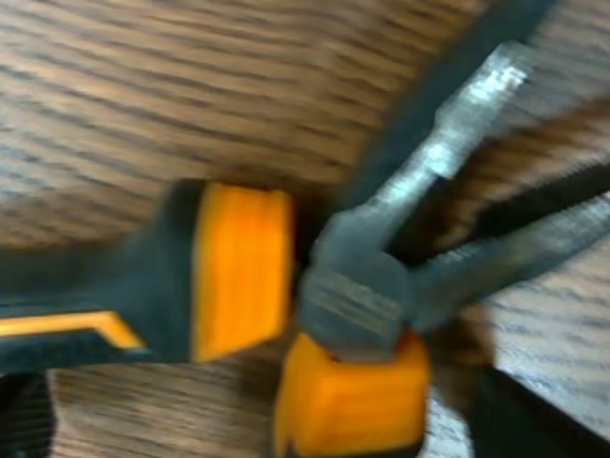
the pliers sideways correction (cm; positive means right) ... -1
